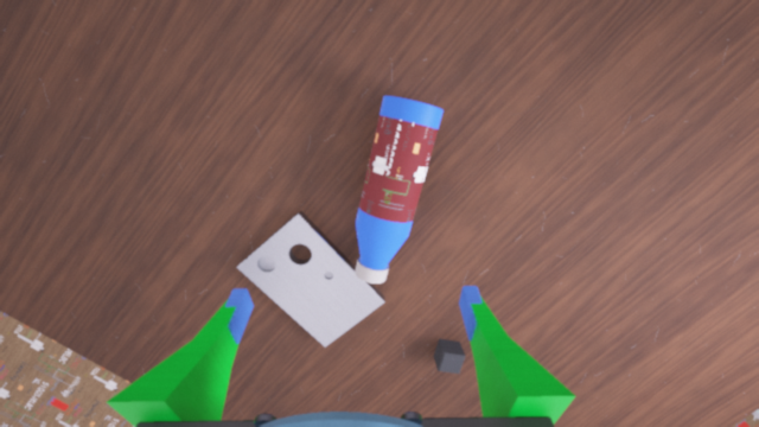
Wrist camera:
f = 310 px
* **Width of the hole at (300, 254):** 0.022 m
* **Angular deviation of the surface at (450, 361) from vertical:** 88°
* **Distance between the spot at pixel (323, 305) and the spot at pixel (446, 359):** 0.142 m
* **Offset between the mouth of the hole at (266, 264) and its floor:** 0.005 m
